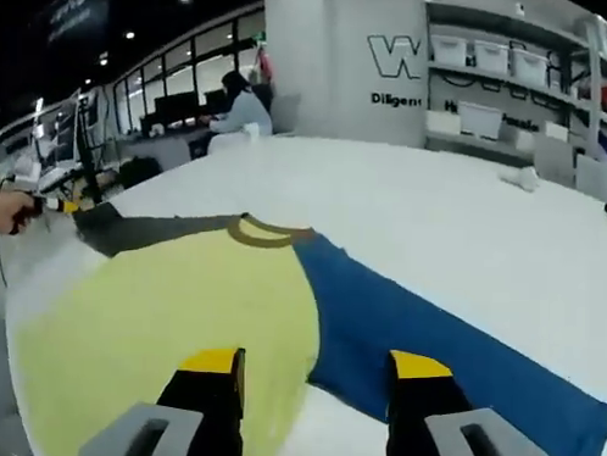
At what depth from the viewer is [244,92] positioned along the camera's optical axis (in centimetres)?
197.4

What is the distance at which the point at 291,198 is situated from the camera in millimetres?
491

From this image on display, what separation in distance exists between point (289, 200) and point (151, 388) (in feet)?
1.26

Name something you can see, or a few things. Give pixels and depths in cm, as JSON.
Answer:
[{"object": "blue sleeve", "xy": [440, 350], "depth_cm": 18.3}]

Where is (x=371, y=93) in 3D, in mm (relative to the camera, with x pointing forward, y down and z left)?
(2284, -1360, -671)

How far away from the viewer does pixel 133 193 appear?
2.033ft

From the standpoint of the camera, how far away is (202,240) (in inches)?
14.15

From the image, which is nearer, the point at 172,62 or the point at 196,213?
the point at 196,213

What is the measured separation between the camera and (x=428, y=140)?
2053 mm

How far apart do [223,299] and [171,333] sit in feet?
0.22

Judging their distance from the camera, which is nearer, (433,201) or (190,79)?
(433,201)

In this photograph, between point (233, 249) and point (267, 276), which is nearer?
point (267, 276)

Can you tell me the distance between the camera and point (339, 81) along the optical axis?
7.692ft

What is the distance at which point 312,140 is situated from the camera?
1030 millimetres

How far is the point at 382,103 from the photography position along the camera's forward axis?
228.5 cm

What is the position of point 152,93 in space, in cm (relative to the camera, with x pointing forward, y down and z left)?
(447.1, -302.5, 336.2)

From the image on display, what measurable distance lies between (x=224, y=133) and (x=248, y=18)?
2461mm

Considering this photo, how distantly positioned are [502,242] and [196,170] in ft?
2.63
